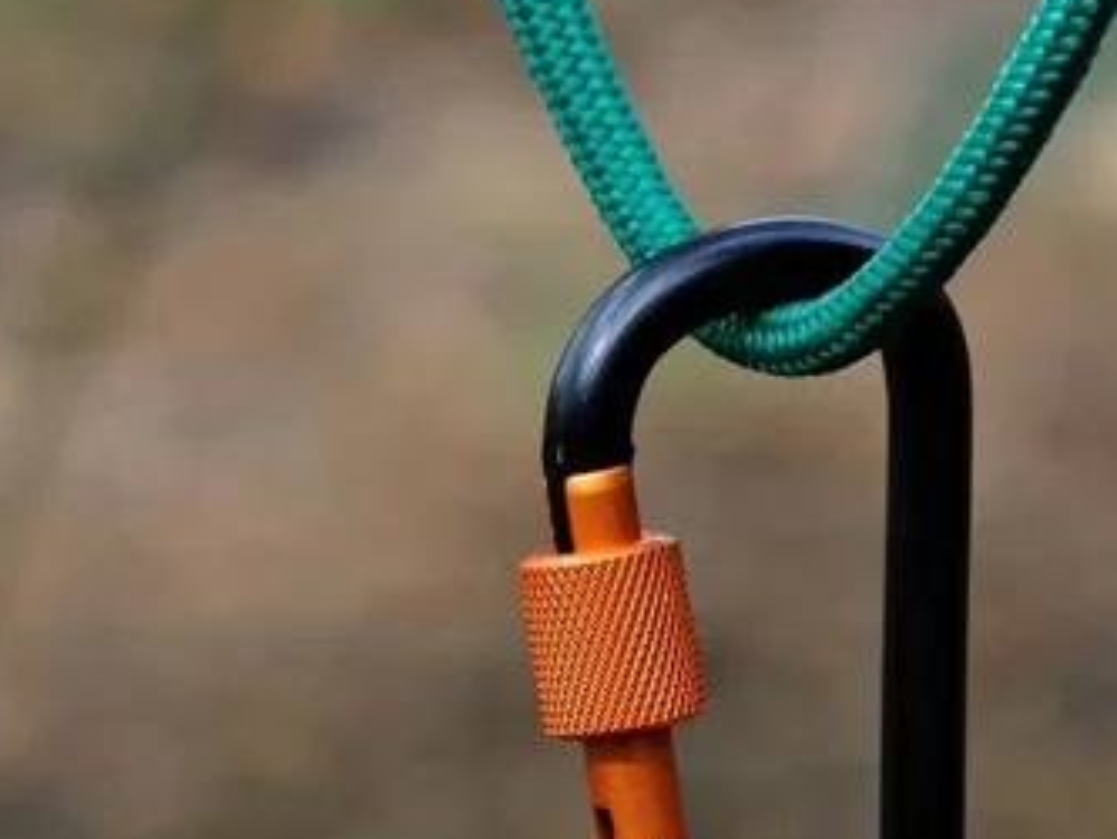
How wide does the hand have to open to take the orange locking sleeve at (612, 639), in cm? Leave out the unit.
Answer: 1.4
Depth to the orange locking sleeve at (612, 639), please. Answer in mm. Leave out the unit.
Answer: 279
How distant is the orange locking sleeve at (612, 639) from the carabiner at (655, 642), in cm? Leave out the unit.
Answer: 0.4
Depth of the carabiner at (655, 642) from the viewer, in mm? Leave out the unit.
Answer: 280
